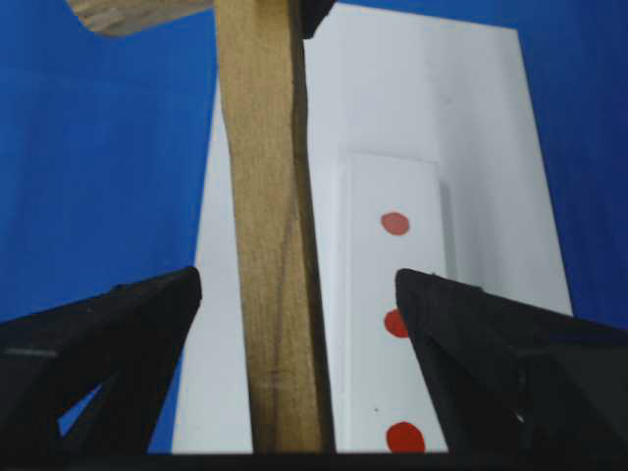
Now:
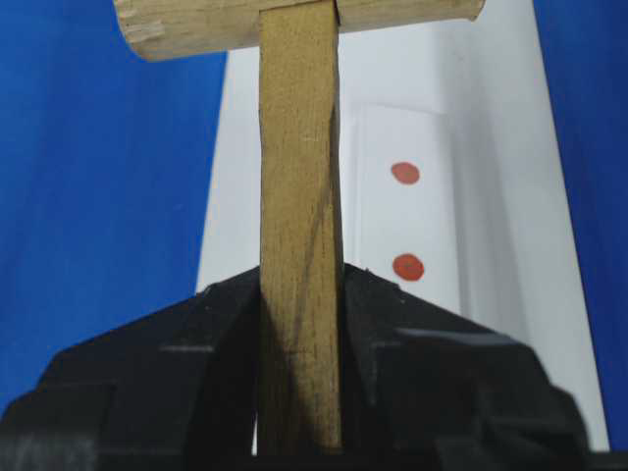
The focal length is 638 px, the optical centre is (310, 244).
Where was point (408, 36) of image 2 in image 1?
[396, 80]
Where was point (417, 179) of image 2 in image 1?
[407, 229]
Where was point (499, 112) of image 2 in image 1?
[489, 157]
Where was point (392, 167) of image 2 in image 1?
[382, 217]
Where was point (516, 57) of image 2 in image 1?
[505, 100]
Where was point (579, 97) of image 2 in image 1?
[569, 140]
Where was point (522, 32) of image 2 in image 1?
[511, 74]
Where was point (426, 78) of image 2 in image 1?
[415, 123]
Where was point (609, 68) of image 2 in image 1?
[599, 110]
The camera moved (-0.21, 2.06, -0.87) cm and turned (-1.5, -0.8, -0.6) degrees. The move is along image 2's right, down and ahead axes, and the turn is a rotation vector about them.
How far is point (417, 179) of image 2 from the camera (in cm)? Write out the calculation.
Match in image 1: (407, 229)
Lens distortion: small
Corrected for the turn = (407, 229) rotated by (1.5, 0.8, 0.6) degrees = (416, 213)
Shift in y = 213 − 179 = 34 px
Pixels from centre = 213 − 244 = -31 px
Depth = (focal length × move down − pixels from centre × move ahead) ÷ shift = (638 × 2.06 − (-31) × (-0.87)) ÷ 34 = (1314.28 − 26.97) ÷ 34 = 1287.31 ÷ 34 = 37.9 cm
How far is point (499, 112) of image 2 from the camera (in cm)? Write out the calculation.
Match in image 1: (489, 157)
Lens distortion: small
Corrected for the turn = (489, 157) rotated by (1.5, 0.8, 0.6) degrees = (500, 141)
Shift in y = 141 − 112 = 29 px
Pixels from centre = 141 − 244 = -103 px
Depth = (focal length × move down − pixels from centre × move ahead) ÷ shift = (638 × 2.06 − (-103) × (-0.87)) ÷ 29 = (1314.28 − 89.61) ÷ 29 = 1224.67 ÷ 29 = 42.2 cm
